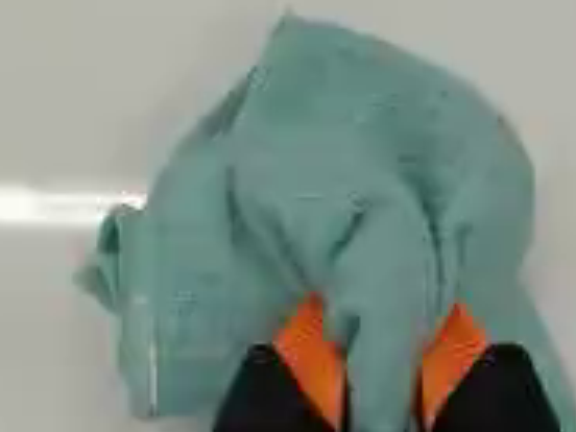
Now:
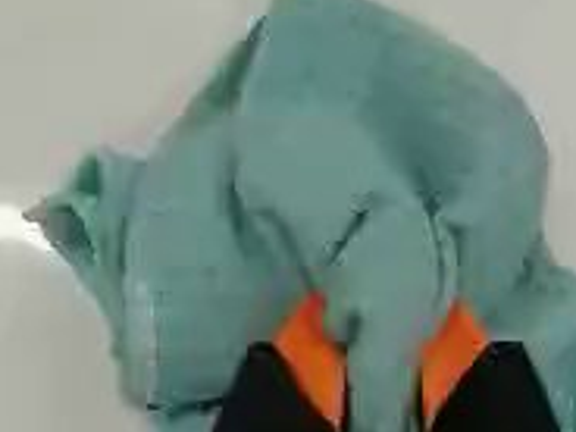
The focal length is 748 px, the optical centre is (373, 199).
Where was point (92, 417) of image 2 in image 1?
out of view
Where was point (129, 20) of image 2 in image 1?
out of view
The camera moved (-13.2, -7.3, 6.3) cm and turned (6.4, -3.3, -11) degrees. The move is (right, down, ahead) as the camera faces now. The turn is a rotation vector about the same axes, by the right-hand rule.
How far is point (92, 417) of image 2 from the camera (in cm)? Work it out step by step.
In image 1: out of view, so can't triangulate
Estimated depth ≈ 21.7 cm
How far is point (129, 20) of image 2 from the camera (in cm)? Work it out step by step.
In image 1: out of view, so can't triangulate
Estimated depth ≈ 25.9 cm
